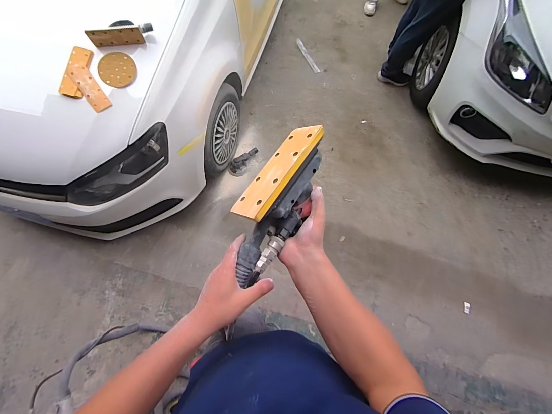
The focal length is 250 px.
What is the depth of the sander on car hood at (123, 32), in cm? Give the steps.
Edges: (85, 34), (153, 29)
Real size ≈ 27.7 cm
Size in pixels = √((153 − 85)² + (34 − 29)²) = 68 px
Distance from the camera = focal length × real size ÷ size in pixels = 250 × 27.7 ÷ 68 = 101.8 cm
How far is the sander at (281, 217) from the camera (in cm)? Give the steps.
Edges: (321, 125), (241, 287)
Real size ≈ 31.3 cm
Size in pixels = √((321 − 241)² + (287 − 125)²) = 181 px
Distance from the camera = focal length × real size ÷ size in pixels = 250 × 31.3 ÷ 181 = 43.2 cm
